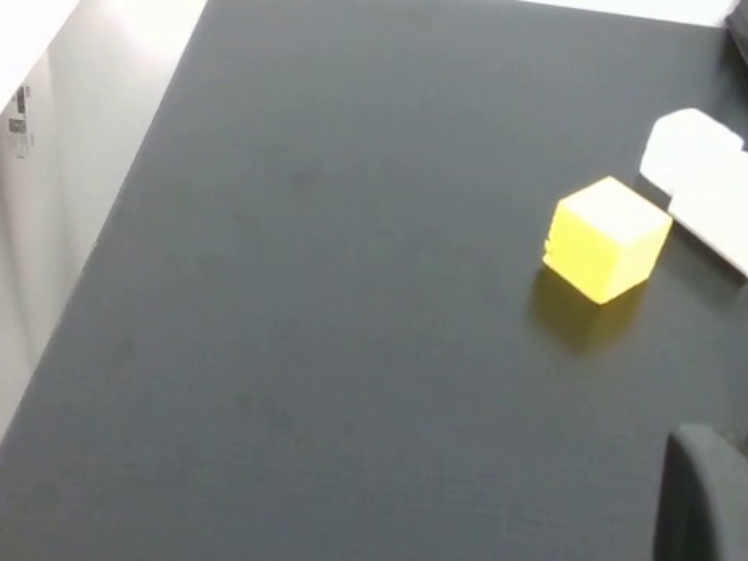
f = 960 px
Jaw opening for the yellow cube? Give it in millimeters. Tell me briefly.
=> The yellow cube is approximately 53 millimetres in width.
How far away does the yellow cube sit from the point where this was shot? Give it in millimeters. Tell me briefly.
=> In this image, the depth of the yellow cube is roughly 416 millimetres.
